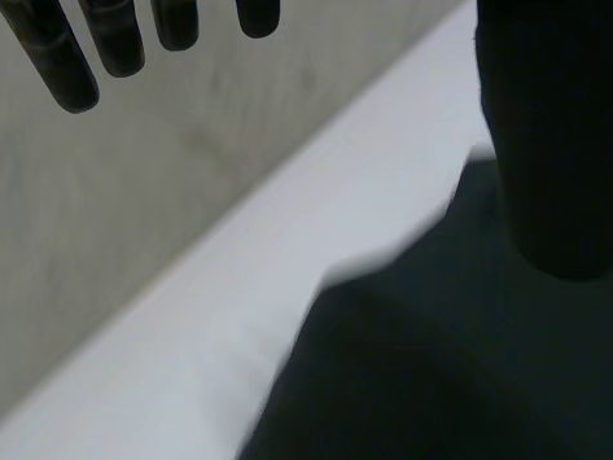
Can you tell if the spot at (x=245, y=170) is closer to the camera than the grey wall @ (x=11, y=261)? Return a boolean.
False
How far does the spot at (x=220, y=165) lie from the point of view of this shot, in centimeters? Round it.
67 centimeters.
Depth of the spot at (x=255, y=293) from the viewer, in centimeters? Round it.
50 centimeters.
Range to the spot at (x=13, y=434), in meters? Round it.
0.55 meters.
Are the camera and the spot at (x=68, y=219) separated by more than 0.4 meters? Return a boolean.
True
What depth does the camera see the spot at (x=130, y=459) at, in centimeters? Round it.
44 centimeters.
